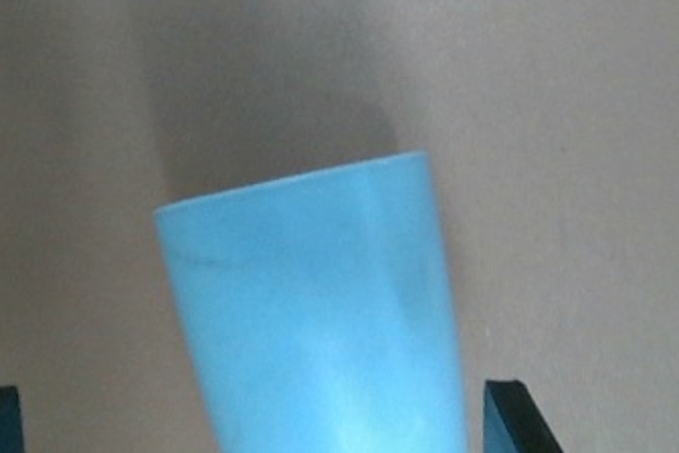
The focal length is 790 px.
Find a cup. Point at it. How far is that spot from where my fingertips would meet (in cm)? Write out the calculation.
Where the fingertips would meet: at (254, 397), depth ≈ 16.4 cm
Cup: at (308, 280), depth ≈ 17.5 cm
Ahead = object depth - fingertip depth = 17.5 - 16.4 = 1.1 cm
Right of the fingertips ≈ 1.1 cm
Down from the fingertips ≈ -2.2 cm
Straight-line distance = √(ahead² + right² + down²) = √(1.1² + 1.1² + (-2.2)²) = 2.7 cm
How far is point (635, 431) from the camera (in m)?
0.230
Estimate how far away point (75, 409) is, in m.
0.251
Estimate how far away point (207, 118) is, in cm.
25.6
